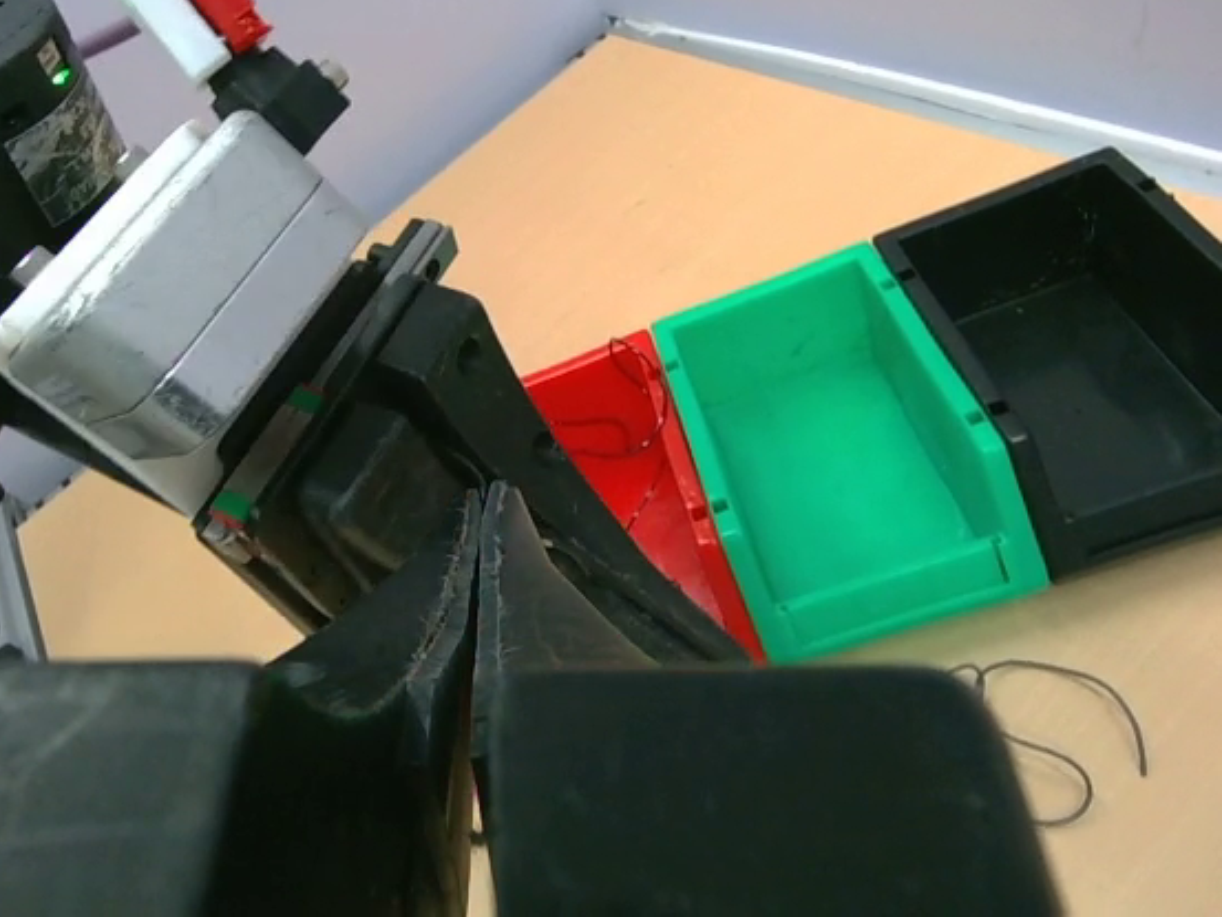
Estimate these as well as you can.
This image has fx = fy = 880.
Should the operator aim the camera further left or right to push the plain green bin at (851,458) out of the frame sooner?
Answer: Left
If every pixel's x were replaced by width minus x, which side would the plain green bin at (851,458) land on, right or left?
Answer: Left
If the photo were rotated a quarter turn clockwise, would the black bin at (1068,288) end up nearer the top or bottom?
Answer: Bottom
